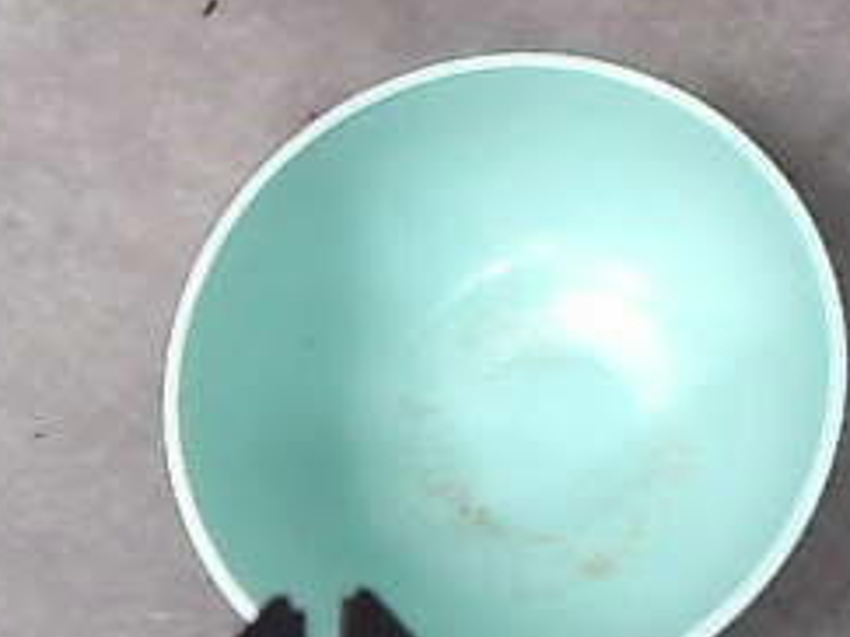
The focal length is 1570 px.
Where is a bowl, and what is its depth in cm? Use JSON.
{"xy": [508, 383], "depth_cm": 32.7}
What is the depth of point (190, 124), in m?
0.38
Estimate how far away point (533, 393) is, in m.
0.33
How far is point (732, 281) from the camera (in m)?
0.30
